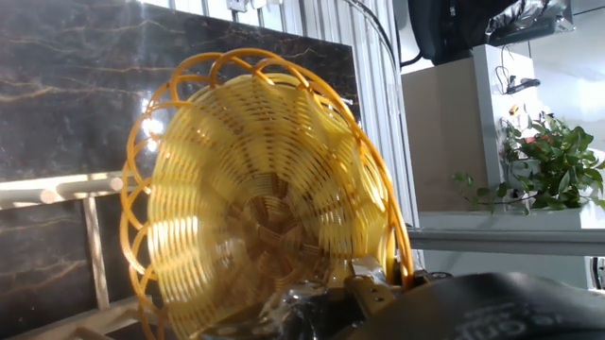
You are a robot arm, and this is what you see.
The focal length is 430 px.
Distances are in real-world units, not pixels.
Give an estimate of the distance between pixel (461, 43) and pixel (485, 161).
About 0.74m
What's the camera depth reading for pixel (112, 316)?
About 0.37m
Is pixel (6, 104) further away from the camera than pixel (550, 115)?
No
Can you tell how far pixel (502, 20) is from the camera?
About 2.25m
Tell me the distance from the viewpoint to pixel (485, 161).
About 1.91m
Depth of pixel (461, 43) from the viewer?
About 2.29m
